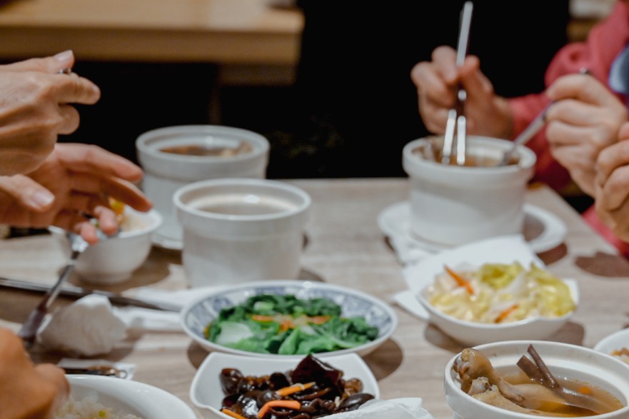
the white ceramic bowl at x=300, y=290 measured length (mm): 159
camera-to-white ceramic bowl at x=300, y=290 distance (mm): 1041
